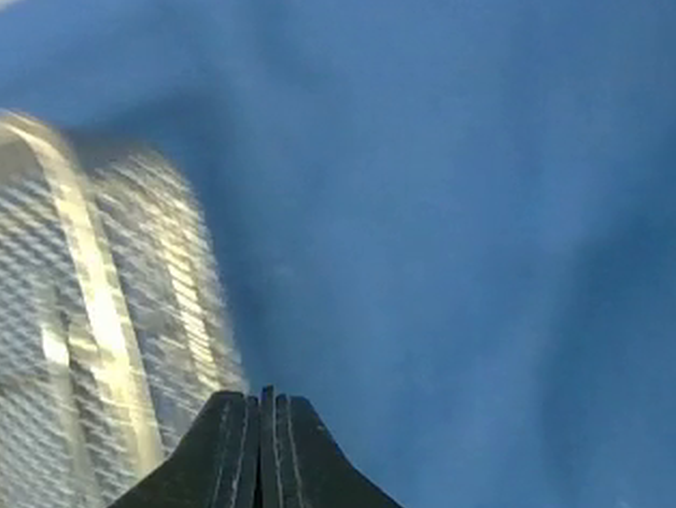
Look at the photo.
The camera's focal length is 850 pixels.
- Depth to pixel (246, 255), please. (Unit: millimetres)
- The camera is 297 mm from pixel (246, 255).
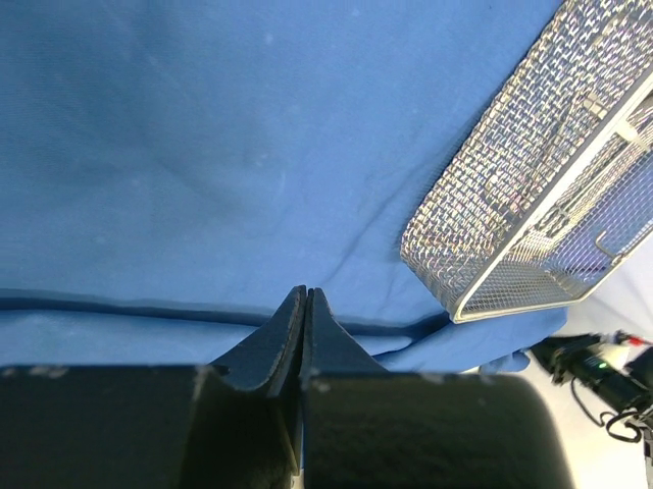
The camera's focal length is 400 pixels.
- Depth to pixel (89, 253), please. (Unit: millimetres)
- The camera is 163 mm from pixel (89, 253).
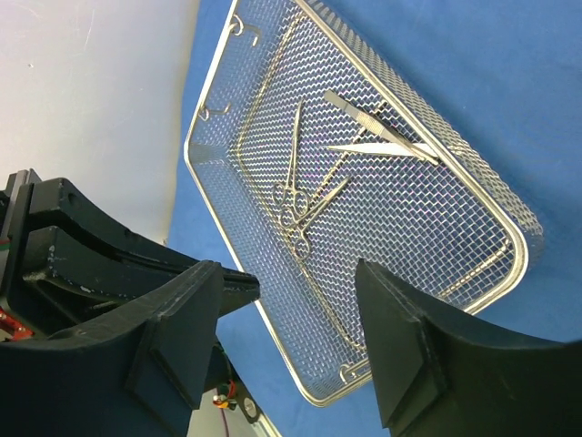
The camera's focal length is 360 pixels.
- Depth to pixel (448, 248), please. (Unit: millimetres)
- The camera is 278 mm from pixel (448, 248).
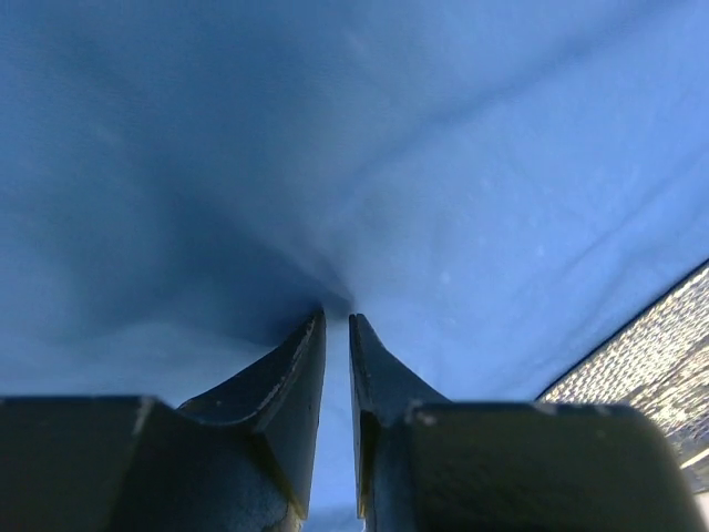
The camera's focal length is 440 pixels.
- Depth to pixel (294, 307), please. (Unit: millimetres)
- The camera is 135 mm from pixel (294, 307).
